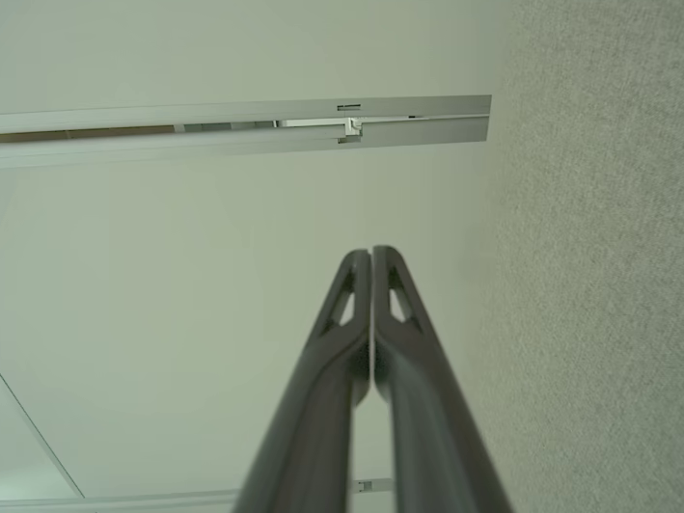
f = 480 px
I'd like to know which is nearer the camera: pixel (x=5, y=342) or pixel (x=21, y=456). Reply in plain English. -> Pixel (x=5, y=342) is closer.
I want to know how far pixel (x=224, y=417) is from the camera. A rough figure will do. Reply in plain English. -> 1133 millimeters, roughly.
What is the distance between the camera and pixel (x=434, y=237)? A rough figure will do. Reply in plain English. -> Close to 847 millimeters.
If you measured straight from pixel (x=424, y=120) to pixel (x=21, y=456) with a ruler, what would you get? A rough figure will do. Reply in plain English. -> Around 1288 millimeters, point to point.
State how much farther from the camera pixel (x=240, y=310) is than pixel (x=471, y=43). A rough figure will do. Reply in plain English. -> Pixel (x=240, y=310) is 289 millimeters farther back.
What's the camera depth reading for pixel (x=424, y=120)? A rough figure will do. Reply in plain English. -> It's about 718 millimeters away.
